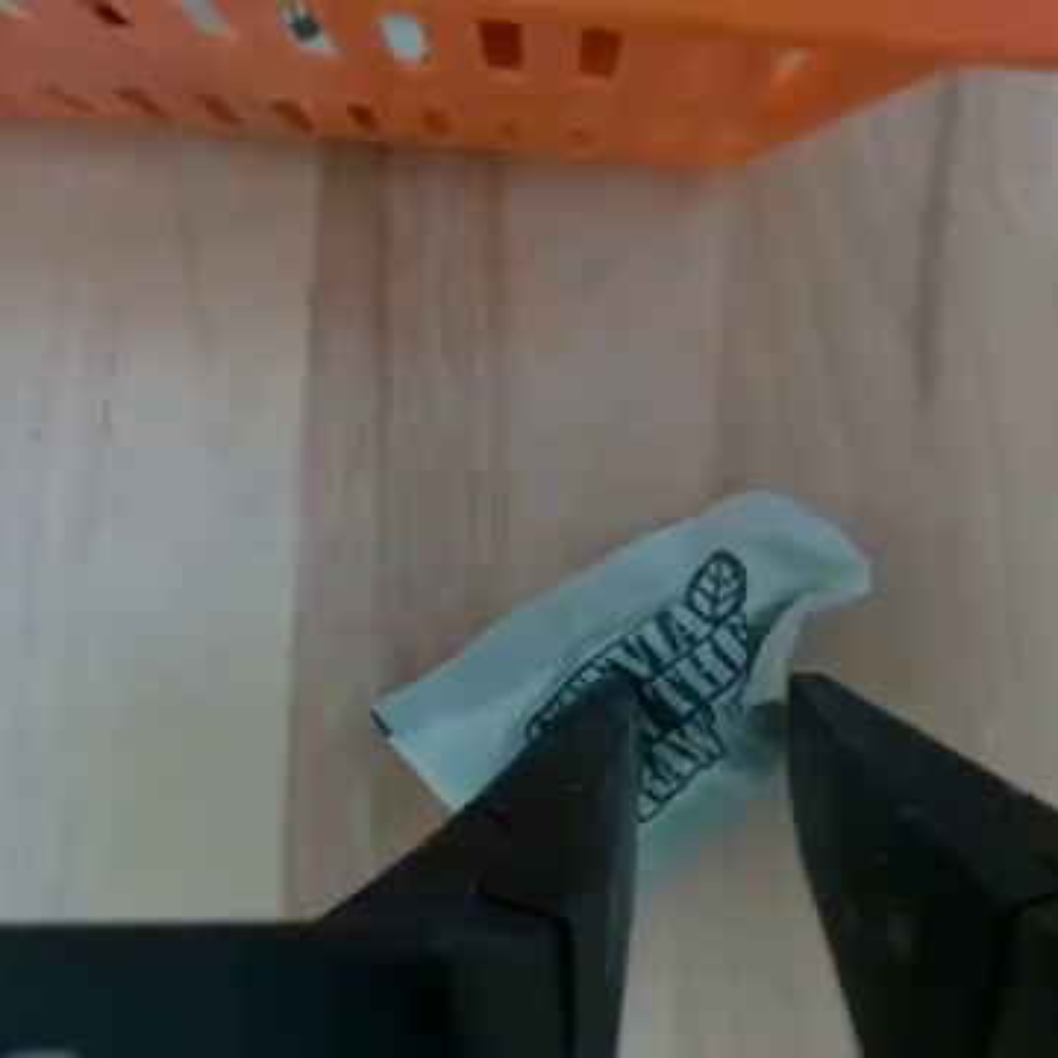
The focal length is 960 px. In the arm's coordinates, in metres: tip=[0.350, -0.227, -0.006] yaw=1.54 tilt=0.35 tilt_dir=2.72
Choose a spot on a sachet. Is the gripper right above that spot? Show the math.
Sachet: at (695, 730)
Spot straight below the gripper: (701, 704)
Offset right in the picture: about -0.001 m
Offset up in the picture: about -0.003 m
Picture right, in the arm's axes = (cos(yaw), sin(yaw)) = (cos(1.54), sin(1.54)) = (0.031, 1.000)
Picture up, in the arm's axes = (-sin(yaw), cos(yaw)) = (-1.000, 0.031)
Move = offset right * picture right + offset up * picture up = -0.001 * (0.031, 1.000) + (-0.003) * (-1.000, 0.031) = (0.003, -0.001) m
Target = tip + move = (0.350, -0.227) + (0.003, -0.001) = (0.353, -0.228) m
Length of the move = sqrt(0.003^2 + (-0.001)^2) = 0.003 m
Lined up (within 0.02 m)? 0.003 < 0.02, so yes
